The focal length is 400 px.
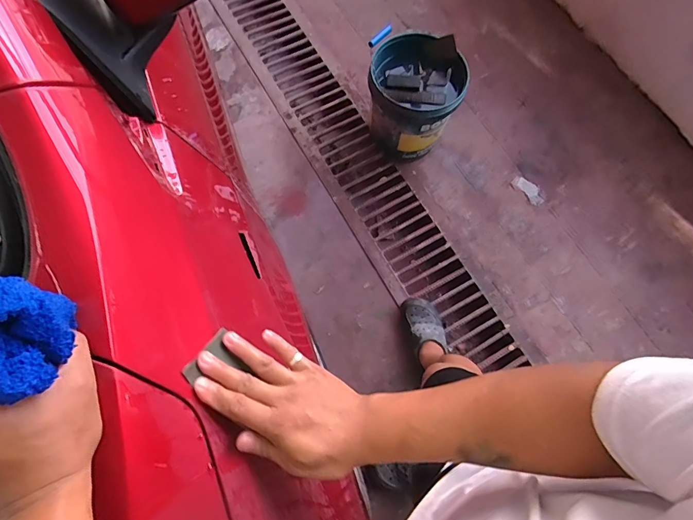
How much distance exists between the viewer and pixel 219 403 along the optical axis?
374mm

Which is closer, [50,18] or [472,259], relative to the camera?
[50,18]

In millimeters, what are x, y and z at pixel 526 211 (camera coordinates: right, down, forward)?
(668, -179, 1481)

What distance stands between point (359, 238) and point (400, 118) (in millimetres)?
434

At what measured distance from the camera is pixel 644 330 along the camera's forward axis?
1393mm

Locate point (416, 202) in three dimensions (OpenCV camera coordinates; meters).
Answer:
(0.266, -0.220, 1.512)

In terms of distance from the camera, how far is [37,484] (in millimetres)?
258

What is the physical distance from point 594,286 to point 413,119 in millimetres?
882

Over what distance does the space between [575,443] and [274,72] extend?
200.3 cm

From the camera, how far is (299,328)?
67.4cm

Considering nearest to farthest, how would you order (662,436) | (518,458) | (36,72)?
(662,436) → (518,458) → (36,72)

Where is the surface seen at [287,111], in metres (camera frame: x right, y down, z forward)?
(-0.243, -0.612, 1.643)

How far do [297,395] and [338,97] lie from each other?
1.555m

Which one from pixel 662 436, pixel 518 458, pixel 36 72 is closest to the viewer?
pixel 662 436

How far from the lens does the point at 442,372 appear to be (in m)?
0.796

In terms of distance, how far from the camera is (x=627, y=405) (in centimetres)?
28.2

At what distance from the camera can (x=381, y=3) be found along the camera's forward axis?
6.225ft

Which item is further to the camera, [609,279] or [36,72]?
[609,279]

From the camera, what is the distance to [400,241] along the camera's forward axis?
5.058 feet

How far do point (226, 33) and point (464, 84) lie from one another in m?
1.120

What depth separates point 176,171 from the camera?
1.586 feet

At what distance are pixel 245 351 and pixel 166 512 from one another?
0.149 metres
